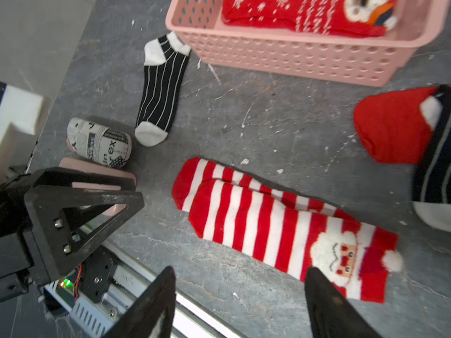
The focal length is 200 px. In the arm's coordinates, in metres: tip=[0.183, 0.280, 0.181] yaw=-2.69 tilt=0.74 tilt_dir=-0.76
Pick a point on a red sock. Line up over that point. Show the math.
Red sock: at (294, 239)
Going straight down, the gripper lands at: (285, 236)
Error right in the picture ≈ 0.012 m
Error up in the picture ≈ -0.003 m
Picture right, in the arm's axes = (cos(yaw), sin(yaw)) = (cos(-2.69), sin(-2.69)) = (-0.900, -0.436)
Picture up, in the arm's axes = (-sin(yaw), cos(yaw)) = (0.436, -0.900)
Move = error right · picture right + error up · picture up = 0.012 · (-0.900, -0.436) + (-0.003) · (0.436, -0.900) = (-0.012, -0.003) m
Goal = tip + move = (0.183, 0.280) + (-0.012, -0.003) = (0.171, 0.277) m
Length of the move = √((-0.012)² + (-0.003)²) = 0.012 m
Lined up before moving (within 0.02 m)? 0.012 < 0.02, so yes
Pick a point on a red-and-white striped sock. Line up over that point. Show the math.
Red-and-white striped sock: at (199, 170)
Going straight down, the gripper lands at: (285, 236)
Error right in the picture ≈ -0.121 m
Error up in the picture ≈ 0.081 m
Picture right, in the arm's axes = (cos(yaw), sin(yaw)) = (cos(-2.69), sin(-2.69)) = (-0.900, -0.436)
Picture up, in the arm's axes = (-sin(yaw), cos(yaw)) = (0.436, -0.900)
Move = error right · picture right + error up · picture up = -0.121 · (-0.900, -0.436) + 0.081 · (0.436, -0.900) = (0.144, -0.020) m
Goal = tip + move = (0.183, 0.280) + (0.144, -0.020) = (0.327, 0.260) m
Length of the move = √(0.144² + (-0.020)²) = 0.145 m
Lined up before moving (within 0.02 m)? 0.145 ≥ 0.02, so no
